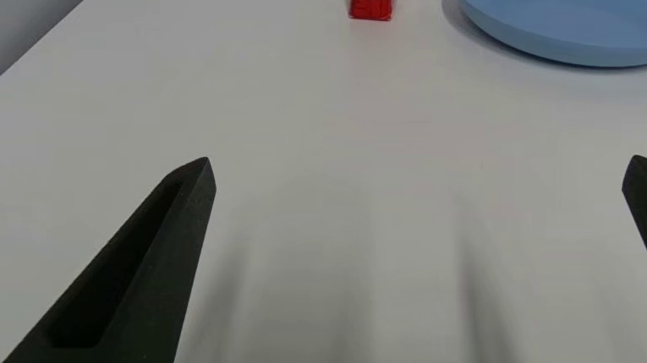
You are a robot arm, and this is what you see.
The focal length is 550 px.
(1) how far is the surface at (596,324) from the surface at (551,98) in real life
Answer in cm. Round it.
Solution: ~18 centimeters
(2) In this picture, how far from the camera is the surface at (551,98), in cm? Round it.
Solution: The camera is 34 centimeters from the surface at (551,98).
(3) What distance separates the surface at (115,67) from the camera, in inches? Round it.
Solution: It's 15 inches away.
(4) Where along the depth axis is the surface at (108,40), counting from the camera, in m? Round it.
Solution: It's about 0.42 meters away.
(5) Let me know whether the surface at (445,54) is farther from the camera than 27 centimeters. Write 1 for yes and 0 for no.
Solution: 1
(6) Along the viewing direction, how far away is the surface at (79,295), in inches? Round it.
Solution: 3 inches or so.
